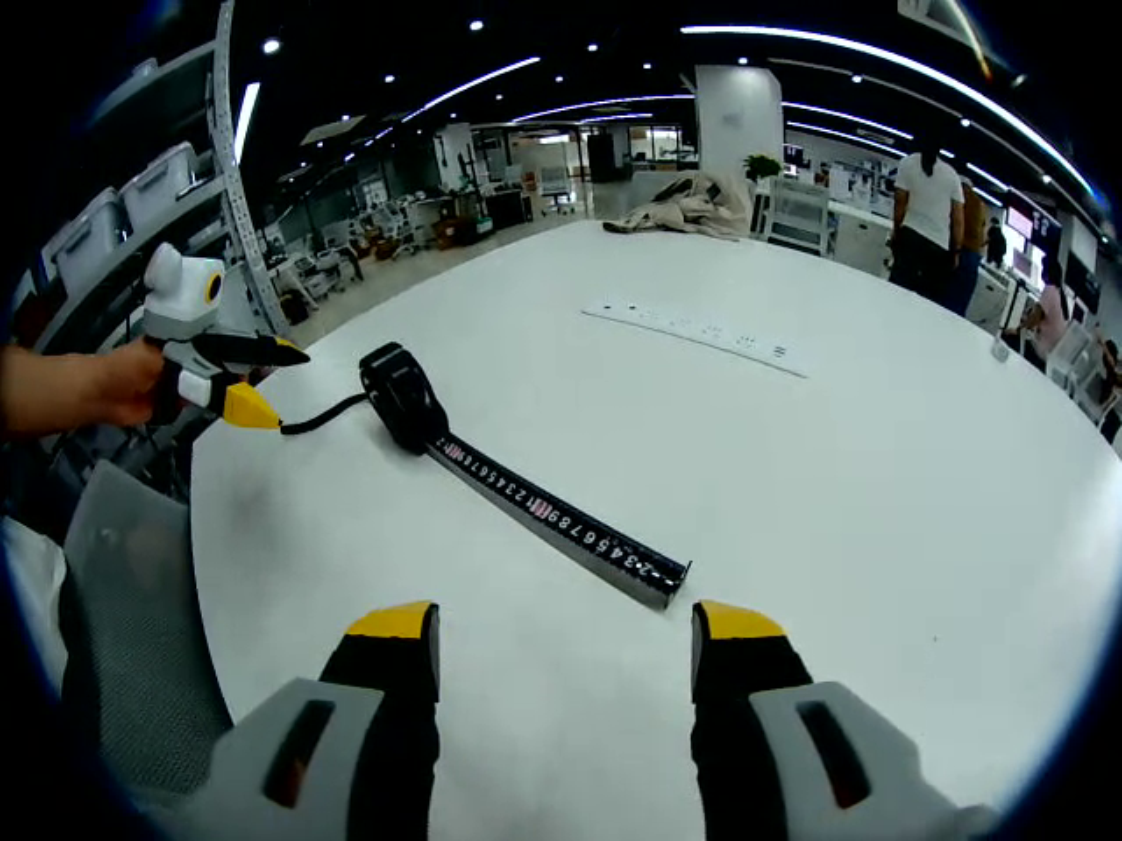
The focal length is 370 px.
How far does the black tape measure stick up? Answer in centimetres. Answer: 8.0 cm.
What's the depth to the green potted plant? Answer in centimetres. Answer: 259.8 cm.
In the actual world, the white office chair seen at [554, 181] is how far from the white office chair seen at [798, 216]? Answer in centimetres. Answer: 443.3 cm.
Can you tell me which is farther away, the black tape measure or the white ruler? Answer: The white ruler.
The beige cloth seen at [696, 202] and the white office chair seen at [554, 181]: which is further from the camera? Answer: The white office chair.
